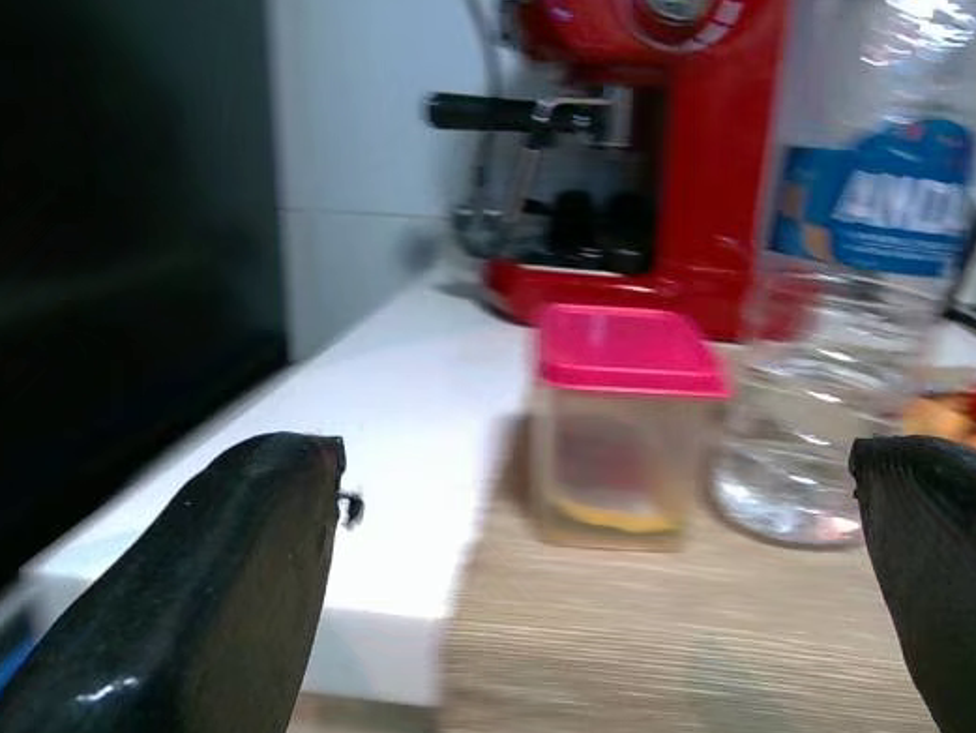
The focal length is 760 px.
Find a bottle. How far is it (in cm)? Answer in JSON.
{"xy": [860, 278], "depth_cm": 23.6}
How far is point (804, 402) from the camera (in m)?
0.256
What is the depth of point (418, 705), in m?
0.238
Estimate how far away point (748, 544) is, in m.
0.262
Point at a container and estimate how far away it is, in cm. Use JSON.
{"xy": [626, 424], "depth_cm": 24.3}
